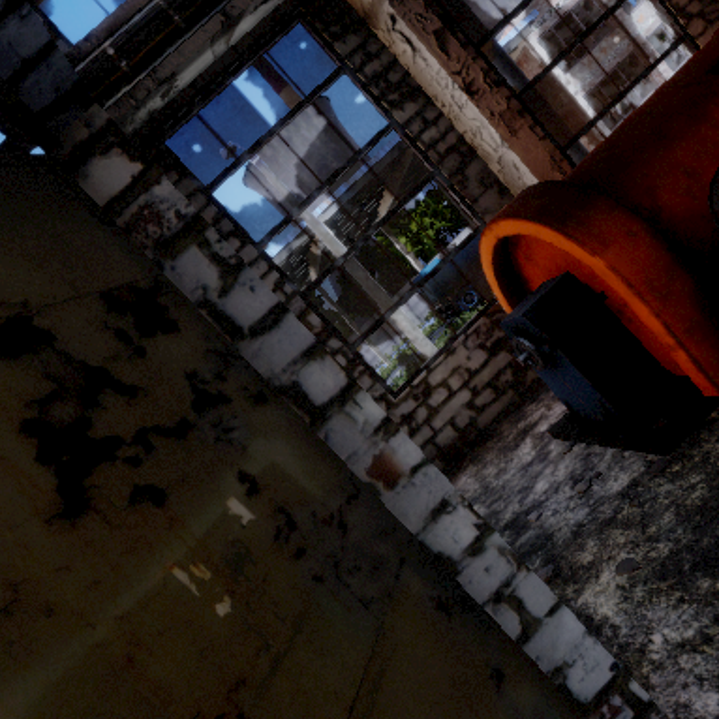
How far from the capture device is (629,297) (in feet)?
15.7

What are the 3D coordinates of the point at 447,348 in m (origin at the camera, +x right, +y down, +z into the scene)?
(1.36, -0.13, 9.29)

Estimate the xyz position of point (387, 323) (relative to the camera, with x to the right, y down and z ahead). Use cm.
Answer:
(256, -290, 5426)

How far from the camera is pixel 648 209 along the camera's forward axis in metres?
5.05

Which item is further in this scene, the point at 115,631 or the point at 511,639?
the point at 511,639

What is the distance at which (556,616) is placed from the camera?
9.12ft

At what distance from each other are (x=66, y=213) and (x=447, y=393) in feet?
23.8

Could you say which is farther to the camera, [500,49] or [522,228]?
[500,49]

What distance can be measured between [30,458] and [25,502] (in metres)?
0.14

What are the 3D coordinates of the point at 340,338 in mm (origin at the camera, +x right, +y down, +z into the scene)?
(-276, -263, 9136)

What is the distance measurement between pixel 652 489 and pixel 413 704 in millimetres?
3326

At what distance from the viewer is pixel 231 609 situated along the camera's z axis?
1751 mm

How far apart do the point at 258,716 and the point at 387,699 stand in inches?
22.0

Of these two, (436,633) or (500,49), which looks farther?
(500,49)

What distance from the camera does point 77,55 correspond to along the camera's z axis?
26.4 ft

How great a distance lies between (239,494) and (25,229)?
1.23m

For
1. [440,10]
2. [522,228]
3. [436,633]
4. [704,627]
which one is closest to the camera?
[436,633]

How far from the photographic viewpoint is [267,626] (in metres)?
1.80

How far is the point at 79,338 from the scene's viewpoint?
208 centimetres

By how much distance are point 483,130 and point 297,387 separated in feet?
24.2

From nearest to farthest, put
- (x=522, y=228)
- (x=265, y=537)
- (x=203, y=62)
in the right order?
(x=265, y=537)
(x=522, y=228)
(x=203, y=62)

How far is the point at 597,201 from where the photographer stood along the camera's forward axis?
4.99 metres

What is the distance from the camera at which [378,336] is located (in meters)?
54.3
